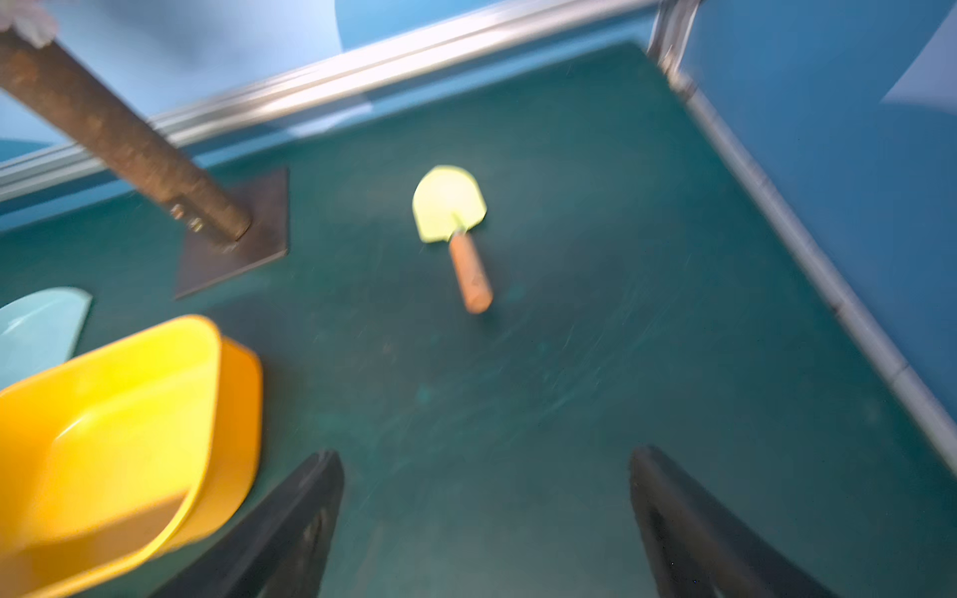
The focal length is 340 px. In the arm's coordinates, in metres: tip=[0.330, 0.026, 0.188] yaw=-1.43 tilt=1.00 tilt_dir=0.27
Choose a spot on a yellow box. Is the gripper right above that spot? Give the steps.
Yellow box: at (131, 432)
Spot straight below the gripper: (525, 493)
Offset right in the image ~ -0.372 m
Offset up in the image ~ 0.046 m
Image right, in the arm's axes = (cos(yaw), sin(yaw)) = (cos(-1.43), sin(-1.43)) = (0.140, -0.990)
Image up, in the arm's axes = (-sin(yaw), cos(yaw)) = (0.990, 0.140)
Move = offset right * image right + offset up * image up = -0.372 * (0.140, -0.990) + 0.046 * (0.990, 0.140) = (-0.007, 0.375) m
Goal = tip + move = (0.330, 0.026) + (-0.007, 0.375) = (0.323, 0.401) m
Distance to move = sqrt((-0.007)**2 + 0.375**2) = 0.375 m
Lined up (within 0.02 m)? 0.375 >= 0.02, so no
